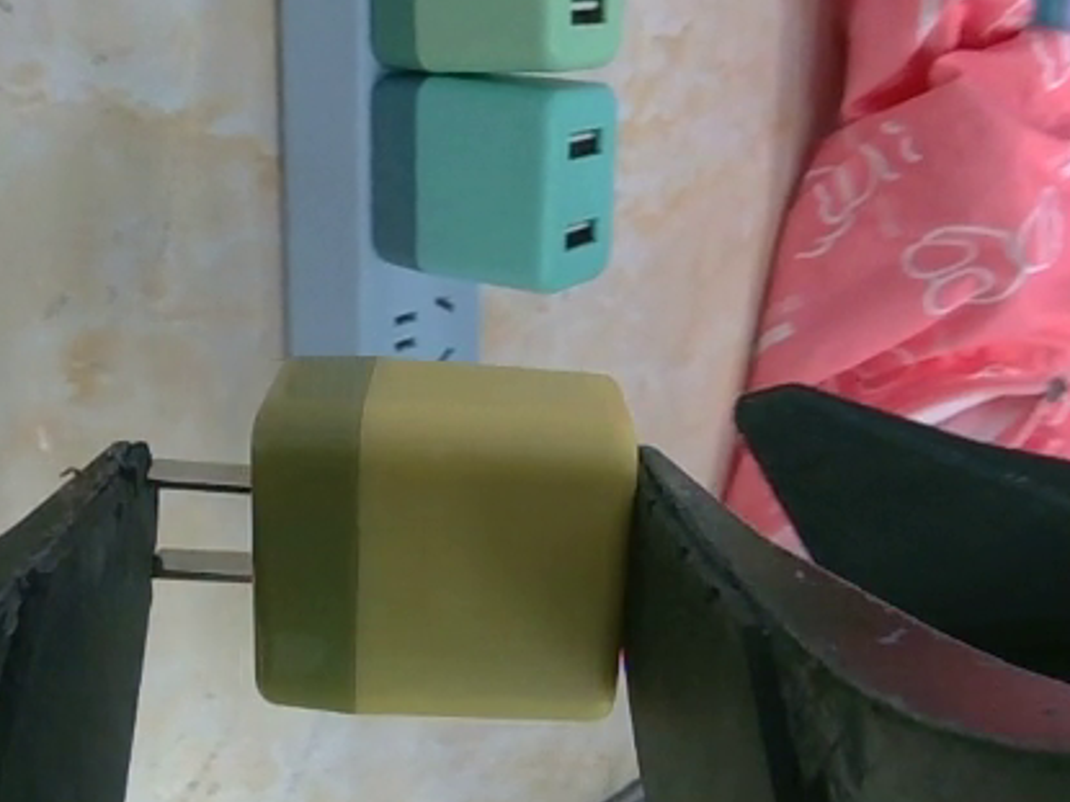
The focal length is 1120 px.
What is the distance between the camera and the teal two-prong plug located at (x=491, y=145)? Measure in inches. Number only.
8.5

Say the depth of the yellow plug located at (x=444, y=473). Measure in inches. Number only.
4.9

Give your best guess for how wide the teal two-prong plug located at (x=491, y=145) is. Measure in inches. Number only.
1.9

